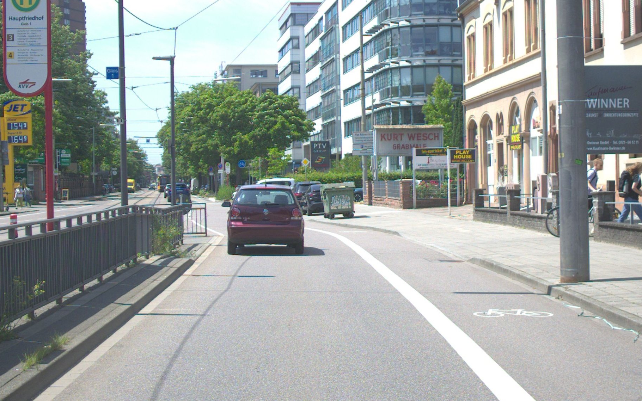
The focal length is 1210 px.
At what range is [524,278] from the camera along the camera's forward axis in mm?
18873

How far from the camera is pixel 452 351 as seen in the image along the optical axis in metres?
10.9

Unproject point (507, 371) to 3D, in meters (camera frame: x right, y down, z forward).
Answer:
(1.50, 1.37, 9.74)

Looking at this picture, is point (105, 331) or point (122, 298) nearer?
point (105, 331)

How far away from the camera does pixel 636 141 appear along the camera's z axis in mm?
30187

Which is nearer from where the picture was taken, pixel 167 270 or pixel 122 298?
pixel 122 298

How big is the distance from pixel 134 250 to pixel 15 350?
8530 millimetres

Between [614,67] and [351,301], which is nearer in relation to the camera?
[351,301]

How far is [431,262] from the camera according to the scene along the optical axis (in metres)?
23.1

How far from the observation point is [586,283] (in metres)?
16.4

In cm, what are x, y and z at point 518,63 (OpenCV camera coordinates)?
(781, -538, 4769)

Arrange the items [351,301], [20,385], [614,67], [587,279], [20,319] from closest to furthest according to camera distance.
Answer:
[20,385], [20,319], [351,301], [587,279], [614,67]

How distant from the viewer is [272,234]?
24121 mm

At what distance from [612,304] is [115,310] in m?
5.66

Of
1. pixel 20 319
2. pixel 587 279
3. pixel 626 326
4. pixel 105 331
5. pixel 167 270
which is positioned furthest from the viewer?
pixel 167 270

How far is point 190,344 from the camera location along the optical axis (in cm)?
1127

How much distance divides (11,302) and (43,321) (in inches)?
45.5

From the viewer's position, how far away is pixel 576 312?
46.6 feet

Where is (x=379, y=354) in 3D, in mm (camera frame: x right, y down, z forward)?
(515, 1353, 10696)

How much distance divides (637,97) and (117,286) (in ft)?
59.8

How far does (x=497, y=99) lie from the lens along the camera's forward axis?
5273cm

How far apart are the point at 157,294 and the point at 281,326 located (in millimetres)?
2919

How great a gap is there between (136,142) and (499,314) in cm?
795
